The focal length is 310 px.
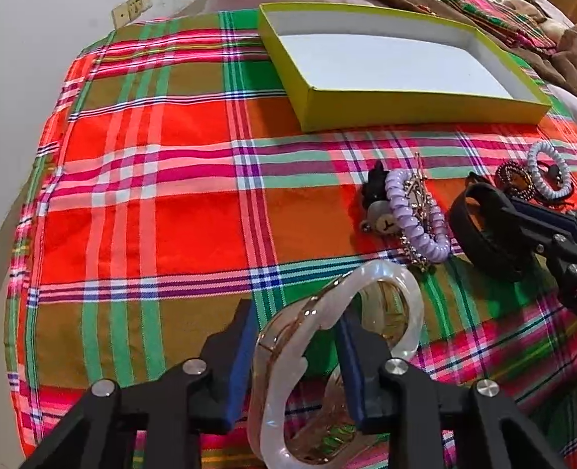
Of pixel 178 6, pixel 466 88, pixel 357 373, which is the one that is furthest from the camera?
pixel 178 6

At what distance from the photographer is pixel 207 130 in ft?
0.588

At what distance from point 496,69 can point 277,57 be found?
10.76 inches

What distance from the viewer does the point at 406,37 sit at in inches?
10.96

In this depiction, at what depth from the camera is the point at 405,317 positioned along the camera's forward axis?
11.2cm

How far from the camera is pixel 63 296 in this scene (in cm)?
12.2

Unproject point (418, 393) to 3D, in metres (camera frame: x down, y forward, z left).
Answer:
(0.037, 0.060, -0.030)

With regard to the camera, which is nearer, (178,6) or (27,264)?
(27,264)

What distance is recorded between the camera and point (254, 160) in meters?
0.170

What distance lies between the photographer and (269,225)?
153 mm

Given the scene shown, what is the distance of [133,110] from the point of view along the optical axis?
7.21 inches

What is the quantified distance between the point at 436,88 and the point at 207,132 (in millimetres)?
200

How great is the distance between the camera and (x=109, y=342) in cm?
11.7

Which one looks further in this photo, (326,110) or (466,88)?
(466,88)

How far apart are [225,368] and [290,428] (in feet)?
0.205

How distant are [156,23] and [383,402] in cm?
36.7

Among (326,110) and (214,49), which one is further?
(214,49)

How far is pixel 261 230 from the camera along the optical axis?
0.497 ft

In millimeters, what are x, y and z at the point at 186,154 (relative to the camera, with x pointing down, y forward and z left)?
(-45, 166, 59)

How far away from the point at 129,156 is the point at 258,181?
3.16 inches

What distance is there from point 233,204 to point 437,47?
1.012 feet

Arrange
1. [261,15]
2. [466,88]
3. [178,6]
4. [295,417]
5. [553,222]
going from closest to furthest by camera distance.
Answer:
[295,417] → [553,222] → [261,15] → [466,88] → [178,6]

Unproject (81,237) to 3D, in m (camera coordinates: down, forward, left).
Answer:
(0.002, 0.136, 0.108)
